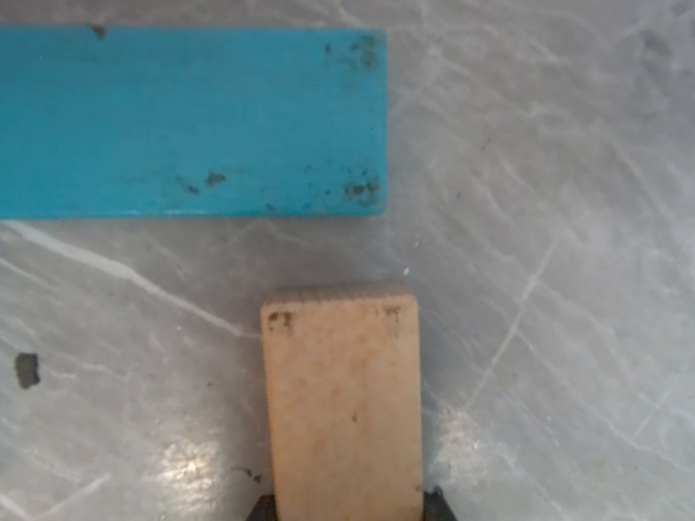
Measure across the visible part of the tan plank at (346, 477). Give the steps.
Physical size: about 2.9 cm
Edge pixels: (275, 480), (421, 474)
Size in the image = sqrt((421 - 275)^2 + (480 - 474)^2) = 146 px
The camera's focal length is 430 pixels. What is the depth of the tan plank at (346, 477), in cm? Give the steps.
Depth = focal length * physical size / size in the image = 430 * 2.9 / 146 = 8.5 cm
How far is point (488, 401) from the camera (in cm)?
10.0
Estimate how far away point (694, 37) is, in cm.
9.0
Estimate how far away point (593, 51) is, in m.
0.089
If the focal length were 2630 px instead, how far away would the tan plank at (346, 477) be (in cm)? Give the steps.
Depth = focal length * physical size / size in the image = 2630 * 2.9 / 146 = 52.2 cm
